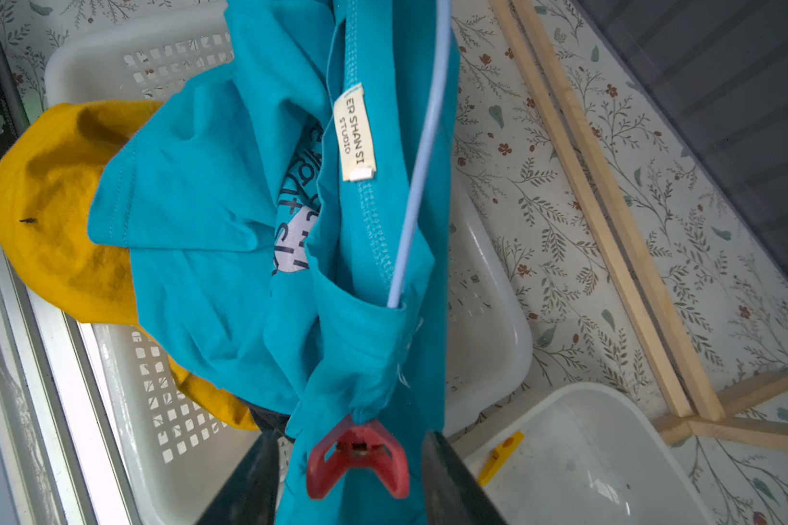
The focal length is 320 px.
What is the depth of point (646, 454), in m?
0.252
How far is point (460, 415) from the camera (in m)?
0.210
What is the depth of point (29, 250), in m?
0.187
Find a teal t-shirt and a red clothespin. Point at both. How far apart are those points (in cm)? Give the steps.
Teal t-shirt: pixel (217, 184), depth ≈ 16.4 cm
Red clothespin: pixel (358, 458), depth ≈ 10.8 cm
Gap across the image ≈ 12.1 cm
Depth gap = 16.4 − 10.8 = 5.6 cm
Straight-line distance = √(gap across the image² + depth gap²) = √(12.1² + 5.6²) = 13.3 cm
